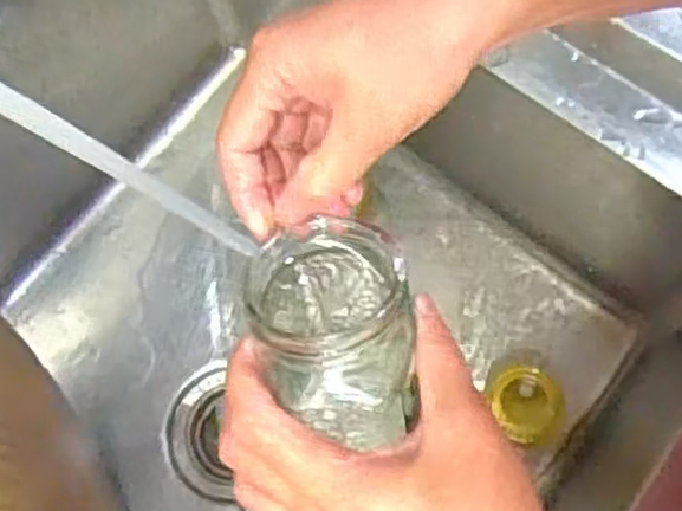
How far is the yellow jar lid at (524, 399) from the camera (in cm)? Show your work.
Endpoints: (525, 361), (525, 449)
Actual span ≈ 7.5 cm
Span in pixels = 449 − 361 = 88 px
Focal length ≈ 840 px
Distance = focal length × actual span ÷ span in pixels = 840 × 7.5 ÷ 88 = 71.6 cm
